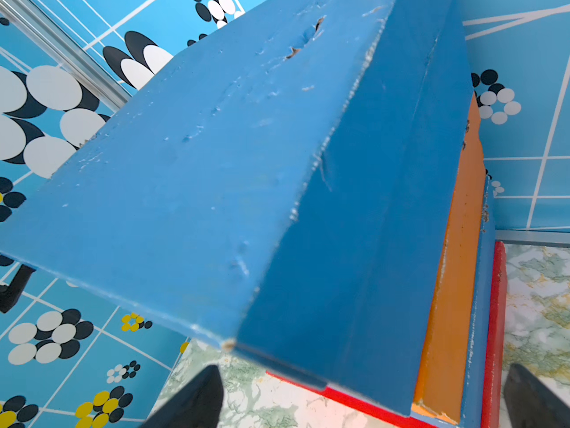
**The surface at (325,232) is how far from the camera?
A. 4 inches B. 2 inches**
A. 4 inches

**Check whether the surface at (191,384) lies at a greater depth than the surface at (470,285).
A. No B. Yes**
A. No

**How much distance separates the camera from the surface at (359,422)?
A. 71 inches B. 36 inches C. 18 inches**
C. 18 inches

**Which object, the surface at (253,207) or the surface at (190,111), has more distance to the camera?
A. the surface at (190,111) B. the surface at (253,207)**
A. the surface at (190,111)

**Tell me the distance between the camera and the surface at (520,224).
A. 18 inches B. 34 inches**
A. 18 inches

